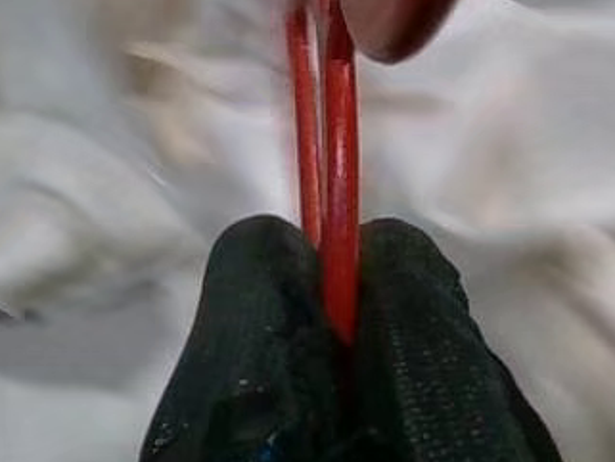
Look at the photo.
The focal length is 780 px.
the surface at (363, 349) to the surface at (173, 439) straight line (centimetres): 1.9
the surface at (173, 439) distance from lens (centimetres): 6.3
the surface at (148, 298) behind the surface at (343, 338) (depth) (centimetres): 22.4
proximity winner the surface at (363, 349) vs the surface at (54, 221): surface at (363, 349)
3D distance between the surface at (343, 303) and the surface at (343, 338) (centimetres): 0.4
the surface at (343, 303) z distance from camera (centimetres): 7.6
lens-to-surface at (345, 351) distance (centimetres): 7.3
